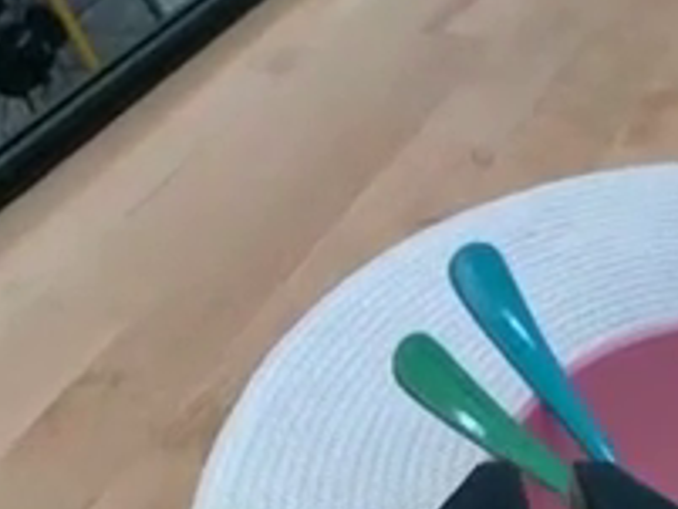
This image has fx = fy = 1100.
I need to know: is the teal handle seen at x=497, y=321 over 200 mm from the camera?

Yes

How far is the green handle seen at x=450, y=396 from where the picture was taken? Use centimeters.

26.8

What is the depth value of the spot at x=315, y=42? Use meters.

0.627

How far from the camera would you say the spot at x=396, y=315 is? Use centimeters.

42.7

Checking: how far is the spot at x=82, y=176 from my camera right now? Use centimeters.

54.6

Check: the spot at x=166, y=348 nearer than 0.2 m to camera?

No

